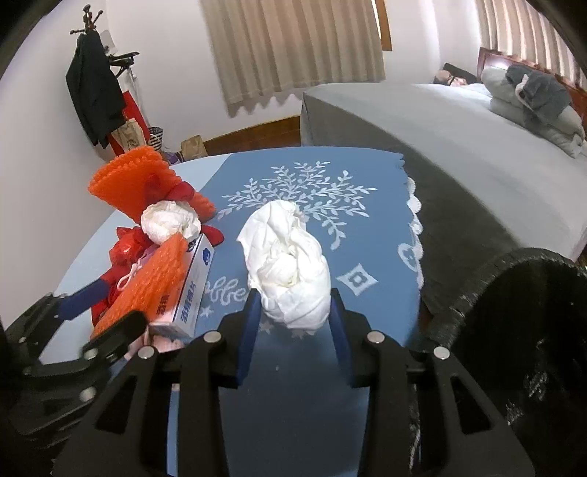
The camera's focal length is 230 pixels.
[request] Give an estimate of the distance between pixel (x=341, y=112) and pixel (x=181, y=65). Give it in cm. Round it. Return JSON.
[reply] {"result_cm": 159}
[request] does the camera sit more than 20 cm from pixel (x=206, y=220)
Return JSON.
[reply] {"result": true}
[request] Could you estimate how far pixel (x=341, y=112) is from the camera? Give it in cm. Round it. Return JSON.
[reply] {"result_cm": 89}
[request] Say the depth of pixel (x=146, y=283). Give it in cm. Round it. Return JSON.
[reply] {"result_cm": 13}
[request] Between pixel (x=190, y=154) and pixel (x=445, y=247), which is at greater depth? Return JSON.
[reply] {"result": "pixel (x=190, y=154)"}
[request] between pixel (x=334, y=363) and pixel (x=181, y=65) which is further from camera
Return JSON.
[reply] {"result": "pixel (x=181, y=65)"}
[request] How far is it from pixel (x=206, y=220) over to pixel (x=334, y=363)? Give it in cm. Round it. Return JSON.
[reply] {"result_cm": 23}
